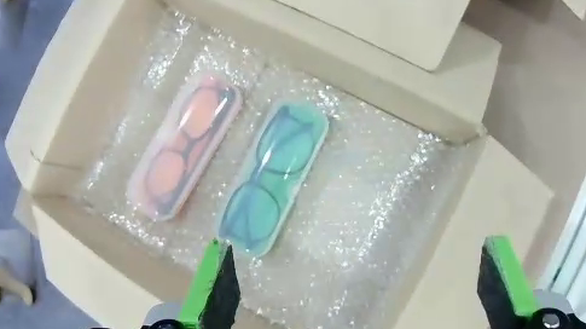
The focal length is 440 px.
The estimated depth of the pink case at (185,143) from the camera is 17.8 in.
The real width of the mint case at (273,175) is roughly 2.2 in.
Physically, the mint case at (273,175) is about 6.2 in in length.
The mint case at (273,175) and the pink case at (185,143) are 4.6 in apart.
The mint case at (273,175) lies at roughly 16.0 in from the camera.
